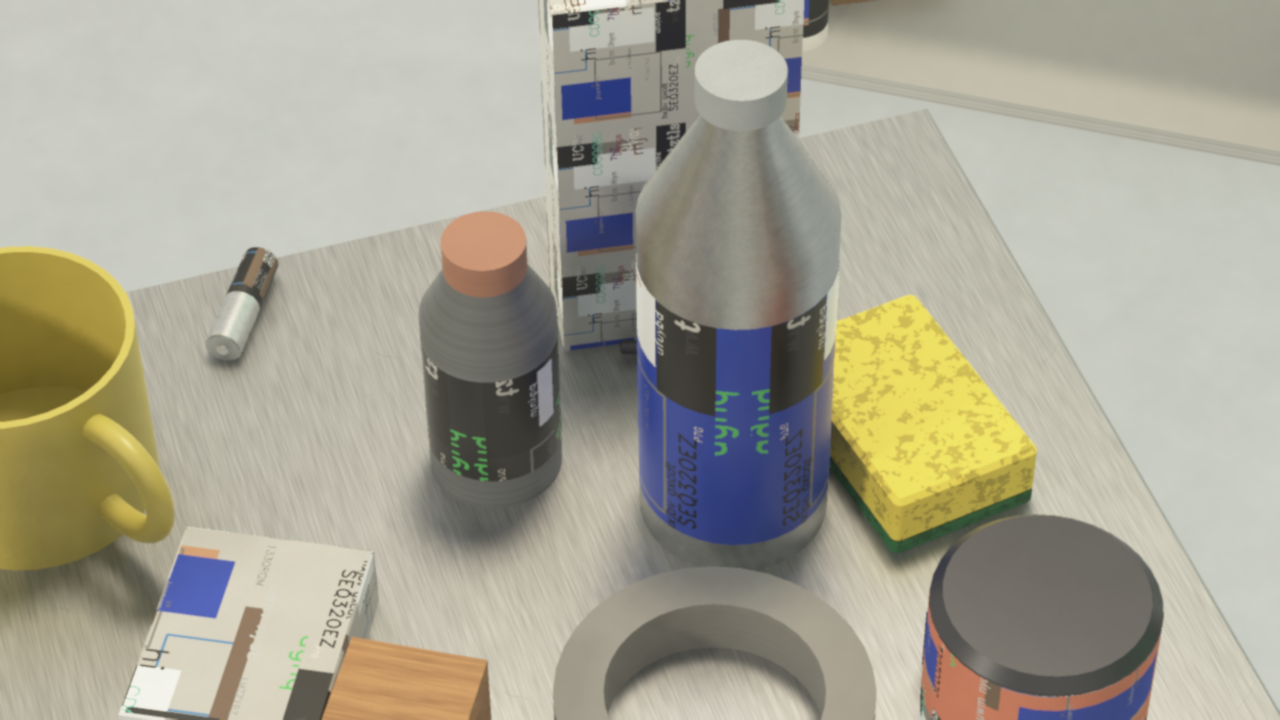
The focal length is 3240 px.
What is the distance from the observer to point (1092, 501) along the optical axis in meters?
1.194

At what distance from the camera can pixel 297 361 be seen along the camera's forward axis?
1.248 metres

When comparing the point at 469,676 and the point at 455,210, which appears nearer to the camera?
the point at 469,676

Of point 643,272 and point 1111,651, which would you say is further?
point 643,272

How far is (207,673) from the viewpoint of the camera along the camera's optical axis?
1.105 meters

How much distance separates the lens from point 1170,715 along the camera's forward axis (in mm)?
1125

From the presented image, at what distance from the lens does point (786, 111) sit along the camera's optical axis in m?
1.179

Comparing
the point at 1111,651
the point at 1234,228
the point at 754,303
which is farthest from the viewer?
the point at 1234,228

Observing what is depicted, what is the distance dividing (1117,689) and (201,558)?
1.094ft

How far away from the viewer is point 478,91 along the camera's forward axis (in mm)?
2790

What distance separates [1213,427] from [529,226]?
1.310 meters

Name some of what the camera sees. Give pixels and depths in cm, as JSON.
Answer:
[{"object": "bottle", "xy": [490, 366], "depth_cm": 114.0}, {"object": "battery", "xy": [242, 304], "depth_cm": 125.0}]

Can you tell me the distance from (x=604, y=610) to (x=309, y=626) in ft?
0.336

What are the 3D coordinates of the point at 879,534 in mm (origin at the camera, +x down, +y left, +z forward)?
(64, -87, 1182)

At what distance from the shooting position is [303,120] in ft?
9.074

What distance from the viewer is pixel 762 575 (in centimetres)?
114.0

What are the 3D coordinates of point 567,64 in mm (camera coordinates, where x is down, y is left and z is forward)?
(-105, 26, 1145)

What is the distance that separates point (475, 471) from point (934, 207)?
9.46 inches
